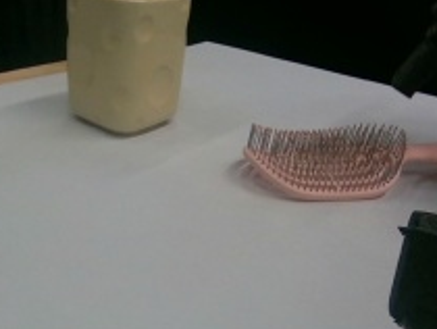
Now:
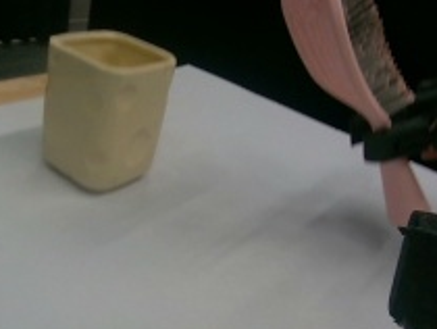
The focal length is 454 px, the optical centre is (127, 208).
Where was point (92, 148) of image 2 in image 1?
[116, 87]
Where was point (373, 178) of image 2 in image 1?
[408, 114]
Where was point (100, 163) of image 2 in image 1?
[126, 101]
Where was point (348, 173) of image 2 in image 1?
[381, 112]
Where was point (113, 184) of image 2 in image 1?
[140, 125]
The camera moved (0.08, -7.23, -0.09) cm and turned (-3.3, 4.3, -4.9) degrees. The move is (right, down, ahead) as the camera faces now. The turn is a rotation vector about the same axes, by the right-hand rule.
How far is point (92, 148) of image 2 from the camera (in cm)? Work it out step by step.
Match in image 1: (116, 87)
Lens distortion: small
Corrected for the turn = (116, 87) rotated by (3.3, -4.3, 4.9) degrees = (93, 56)
Shift in y = 56 − 148 = -92 px
Pixels from centre = 56 − 208 = -152 px
Depth = (focal length × move down − pixels from centre × move ahead) ÷ shift = (454 × (-7.23) − (-152) × (-0.09)) ÷ (-92) = (-3282.42 − 13.68) ÷ (-92) = -3296.1 ÷ (-92) = 35.8 cm
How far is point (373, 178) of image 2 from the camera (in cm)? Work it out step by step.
Match in image 1: (408, 114)
Lens distortion: small
Corrected for the turn = (408, 114) rotated by (3.3, -4.3, 4.9) degrees = (374, 113)
Shift in y = 113 − 178 = -65 px
Pixels from centre = 113 − 208 = -95 px
Depth = (focal length × move down − pixels from centre × move ahead) ÷ shift = (454 × (-7.23) − (-95) × (-0.09)) ÷ (-65) = (-3282.42 − 8.55) ÷ (-65) = -3290.97 ÷ (-65) = 50.6 cm
